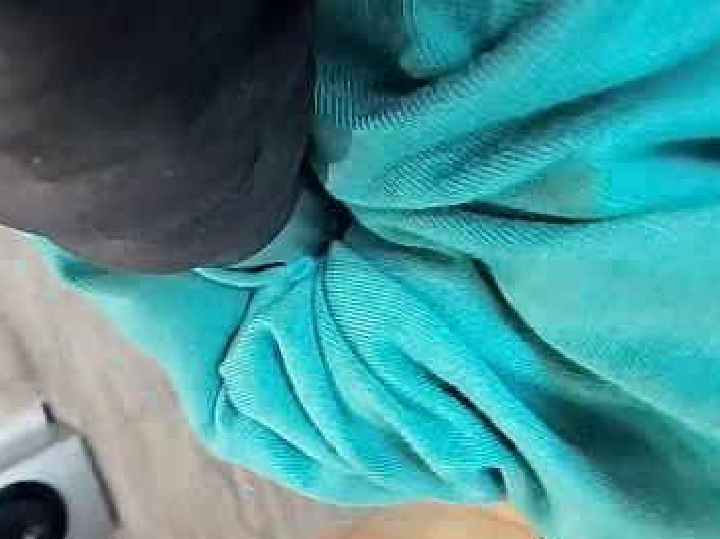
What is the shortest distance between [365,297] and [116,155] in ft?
0.158

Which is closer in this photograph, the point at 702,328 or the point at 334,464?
the point at 702,328

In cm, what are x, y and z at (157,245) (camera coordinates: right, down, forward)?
(-2.5, -0.3, 7.4)

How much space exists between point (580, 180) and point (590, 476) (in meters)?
0.047

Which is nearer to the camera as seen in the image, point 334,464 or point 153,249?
point 153,249

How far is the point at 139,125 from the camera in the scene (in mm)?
56

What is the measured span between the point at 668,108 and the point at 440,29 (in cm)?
2.5

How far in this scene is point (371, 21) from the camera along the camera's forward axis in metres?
0.069

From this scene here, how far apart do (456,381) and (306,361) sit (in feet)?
0.086

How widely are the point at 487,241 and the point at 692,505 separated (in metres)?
0.050

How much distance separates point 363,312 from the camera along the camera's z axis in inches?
3.84

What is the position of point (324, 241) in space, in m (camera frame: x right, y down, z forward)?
(-0.006, -0.005, 0.101)

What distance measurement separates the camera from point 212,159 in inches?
2.60

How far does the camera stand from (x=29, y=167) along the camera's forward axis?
56 millimetres

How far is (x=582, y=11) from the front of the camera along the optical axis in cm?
6.2

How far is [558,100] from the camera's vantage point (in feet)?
0.224

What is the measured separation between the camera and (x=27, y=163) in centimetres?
5.6

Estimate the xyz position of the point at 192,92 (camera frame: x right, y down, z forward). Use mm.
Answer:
(-16, -17, 58)

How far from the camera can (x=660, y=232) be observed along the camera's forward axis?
2.88 inches
